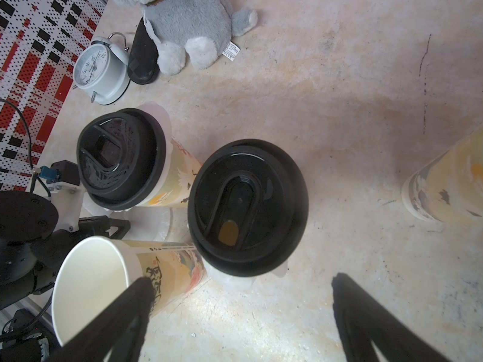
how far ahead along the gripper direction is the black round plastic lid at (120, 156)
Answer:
0.100 m.
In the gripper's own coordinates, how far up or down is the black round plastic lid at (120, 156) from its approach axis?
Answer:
0.026 m up.
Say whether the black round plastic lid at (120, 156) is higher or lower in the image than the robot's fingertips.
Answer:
Higher.
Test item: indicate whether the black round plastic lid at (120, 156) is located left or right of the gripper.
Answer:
Left.
